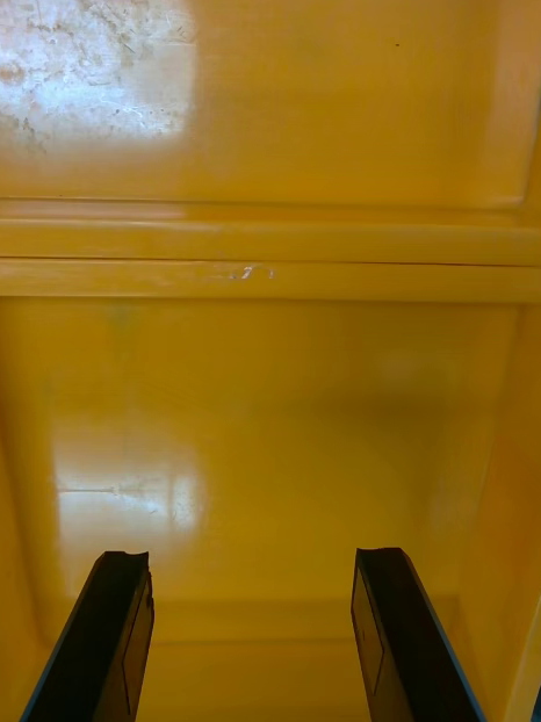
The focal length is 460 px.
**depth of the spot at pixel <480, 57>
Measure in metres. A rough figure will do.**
0.21 metres

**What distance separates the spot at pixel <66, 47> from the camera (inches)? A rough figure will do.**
8 inches

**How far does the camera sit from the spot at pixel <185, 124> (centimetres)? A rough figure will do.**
22 centimetres

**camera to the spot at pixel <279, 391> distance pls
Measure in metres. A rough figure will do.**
0.27 metres

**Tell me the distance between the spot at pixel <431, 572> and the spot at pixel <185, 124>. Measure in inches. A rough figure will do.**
13 inches

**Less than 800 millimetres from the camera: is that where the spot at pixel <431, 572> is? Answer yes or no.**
Yes

